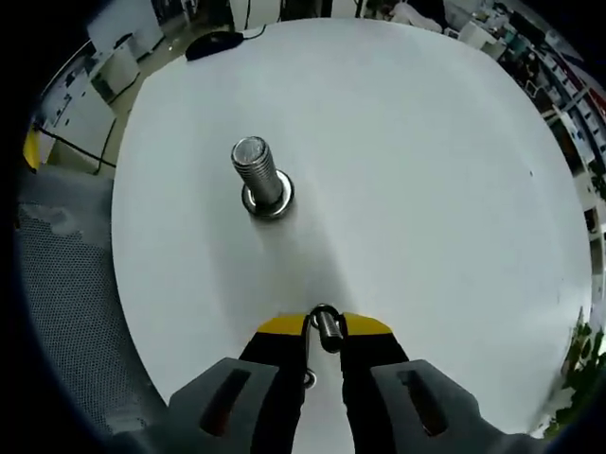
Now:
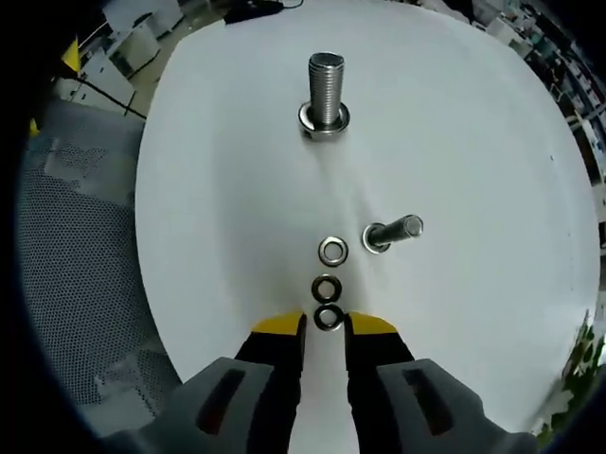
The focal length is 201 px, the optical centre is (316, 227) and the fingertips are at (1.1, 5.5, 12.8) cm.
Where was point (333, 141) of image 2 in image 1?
[280, 217]
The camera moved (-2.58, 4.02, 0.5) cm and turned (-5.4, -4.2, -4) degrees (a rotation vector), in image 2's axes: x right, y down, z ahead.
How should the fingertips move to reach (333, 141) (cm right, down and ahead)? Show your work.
Match in image 1: (280, 217)
Lens distortion: too large to triangulate
Depth: about 13.9 cm
Right of the camera: about 1.3 cm
Down from the camera: about -6.4 cm
Offset = (right, down, depth) - fingertips = (1.3, -6.4, 13.9) - (1.1, 5.5, 12.8) = (0.2, -11.9, 1.1) cm
Between the fingers? no
